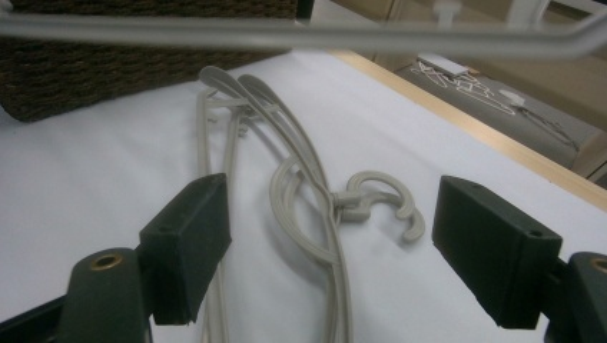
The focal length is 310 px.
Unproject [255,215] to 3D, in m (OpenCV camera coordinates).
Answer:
(-0.042, 0.039, 0.275)

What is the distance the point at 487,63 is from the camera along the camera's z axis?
4.677ft

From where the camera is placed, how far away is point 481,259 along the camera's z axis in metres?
0.08

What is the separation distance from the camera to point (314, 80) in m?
0.46

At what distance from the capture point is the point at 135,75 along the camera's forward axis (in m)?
0.35

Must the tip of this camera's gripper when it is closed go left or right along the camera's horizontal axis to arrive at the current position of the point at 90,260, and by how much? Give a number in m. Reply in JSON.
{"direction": "left", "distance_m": 0.053}

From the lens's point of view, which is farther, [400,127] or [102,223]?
[400,127]

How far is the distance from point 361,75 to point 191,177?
0.33m

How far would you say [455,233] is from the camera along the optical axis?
0.09 m

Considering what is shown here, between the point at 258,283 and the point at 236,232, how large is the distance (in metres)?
0.05

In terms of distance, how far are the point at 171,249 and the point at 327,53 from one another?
52.6cm

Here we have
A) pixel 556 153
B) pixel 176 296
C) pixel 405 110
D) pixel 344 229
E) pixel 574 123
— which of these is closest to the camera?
pixel 176 296

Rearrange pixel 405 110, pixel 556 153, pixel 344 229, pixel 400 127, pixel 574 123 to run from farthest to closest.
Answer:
pixel 574 123 → pixel 556 153 → pixel 405 110 → pixel 400 127 → pixel 344 229

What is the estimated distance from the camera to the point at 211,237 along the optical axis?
86mm

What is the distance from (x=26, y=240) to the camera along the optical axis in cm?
22.5

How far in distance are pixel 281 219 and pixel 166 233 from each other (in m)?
0.19

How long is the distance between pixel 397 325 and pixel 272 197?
138 millimetres

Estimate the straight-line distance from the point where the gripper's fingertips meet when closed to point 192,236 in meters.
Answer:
0.05

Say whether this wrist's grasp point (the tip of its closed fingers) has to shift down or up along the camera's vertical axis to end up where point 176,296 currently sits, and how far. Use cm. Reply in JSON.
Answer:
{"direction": "down", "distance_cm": 2.2}

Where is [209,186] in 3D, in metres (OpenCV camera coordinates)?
(-0.028, 0.005, 0.093)

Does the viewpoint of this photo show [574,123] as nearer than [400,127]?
No

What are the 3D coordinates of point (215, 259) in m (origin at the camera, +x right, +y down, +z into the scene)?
(-0.025, 0.025, 0.089)

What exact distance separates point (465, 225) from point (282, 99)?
0.35 m

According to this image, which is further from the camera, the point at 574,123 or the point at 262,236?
the point at 574,123

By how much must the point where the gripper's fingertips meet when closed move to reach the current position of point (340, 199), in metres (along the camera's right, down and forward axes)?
(0.024, 0.018, 0.162)

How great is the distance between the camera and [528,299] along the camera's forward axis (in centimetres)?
7.2

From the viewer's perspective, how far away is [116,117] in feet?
1.10
